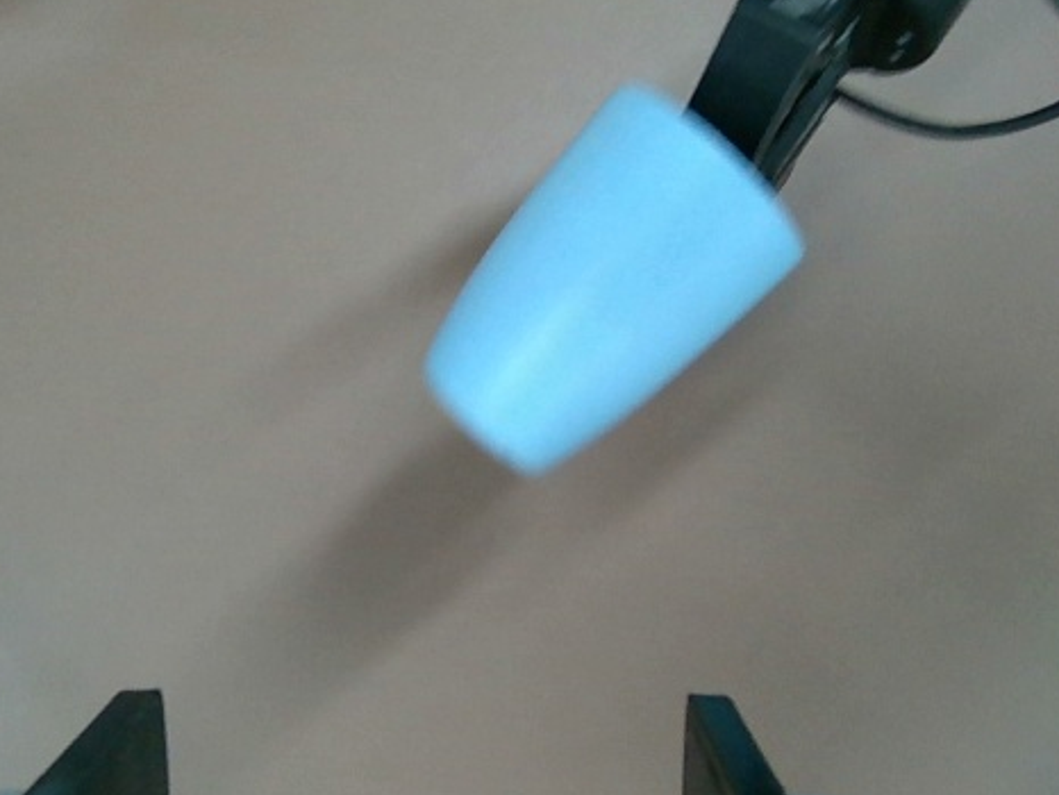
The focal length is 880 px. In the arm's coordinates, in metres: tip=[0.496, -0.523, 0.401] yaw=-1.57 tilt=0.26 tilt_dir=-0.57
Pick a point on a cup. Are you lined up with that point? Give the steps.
Cup: pixel (614, 278)
Going straight down, the gripper lands at: (376, 593)
Gap right in the image ≈ 0.068 m
Gap up in the image ≈ 0.118 m
Image right, in the arm's axes = (cos(yaw), sin(yaw)) = (cos(-1.57), sin(-1.57)) = (0.001, -1.000)
Image up, in the arm's axes = (-sin(yaw), cos(yaw)) = (1.000, 0.001)
Move = gap right × image right + gap up × image up = 0.068 × (0.001, -1.000) + 0.118 × (1.000, 0.001) = (0.118, -0.068) m
Target = tip + move = (0.496, -0.523) + (0.118, -0.068) = (0.614, -0.591) m
Length of the move = √(0.118² + (-0.068)²) = 0.136 m
Lined up (within 0.02 m)? 0.136 ≥ 0.02, so no
